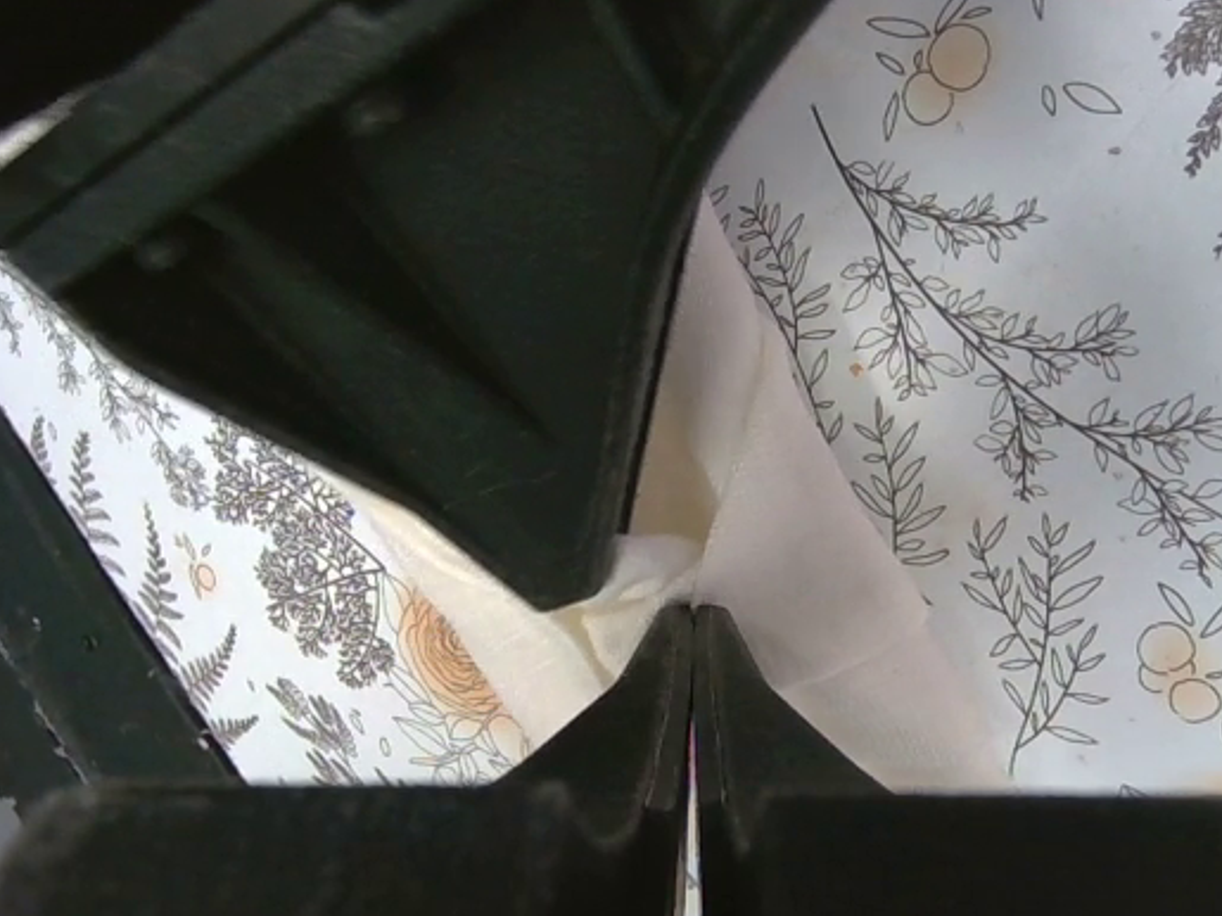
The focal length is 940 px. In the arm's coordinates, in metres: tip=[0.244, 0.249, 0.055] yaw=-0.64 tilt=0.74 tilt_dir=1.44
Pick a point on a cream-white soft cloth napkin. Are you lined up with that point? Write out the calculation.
Cream-white soft cloth napkin: at (753, 525)
Where the gripper would land if lowered straight down: (781, 560)
Error right in the image ≈ 0.006 m (measured parallel to the ground, though from here the point appears left of the landing spot)
Error up in the image ≈ 0.016 m
Image right, in the arm's axes = (cos(yaw), sin(yaw)) = (cos(-0.64), sin(-0.64)) = (0.802, -0.597)
Image up, in the arm's axes = (-sin(yaw), cos(yaw)) = (0.597, 0.802)
Move = error right × image right + error up × image up = 0.006 × (0.802, -0.597) + 0.016 × (0.597, 0.802) = (0.014, 0.009) m
New position = tip + move = (0.244, 0.249) + (0.014, 0.009) = (0.258, 0.258) m
Distance to move = √(0.014² + 0.009²) = 0.017 m
Lined up (within 0.02 m)? 0.017 < 0.02, so yes
